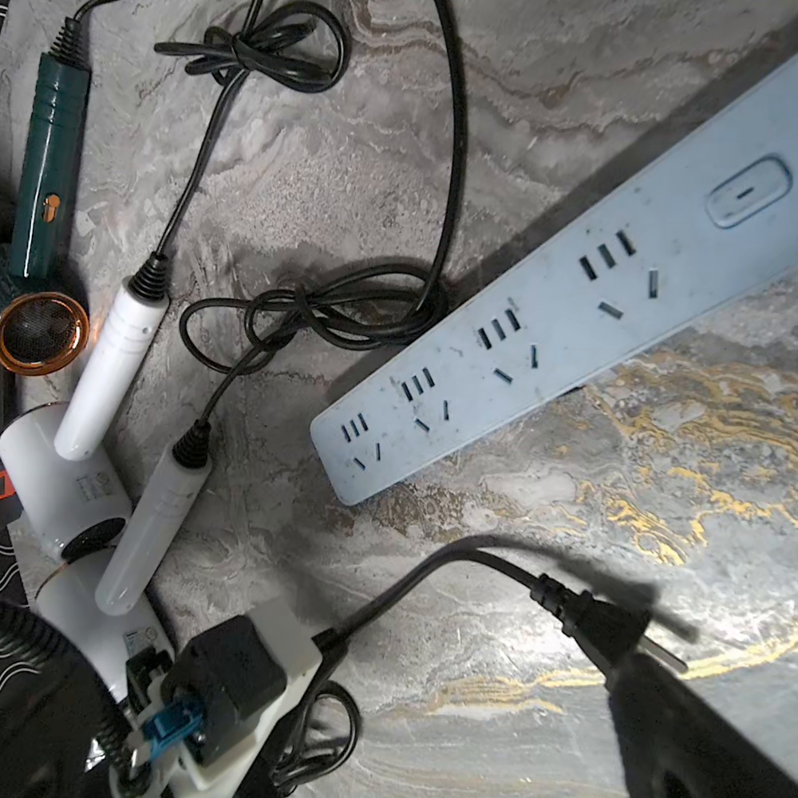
- how far forward must the claw go to be level with the black plug near [602, 626]
- 7.8 cm.
- Do we move right or left to line up with the black plug near [602, 626]?
- Right.
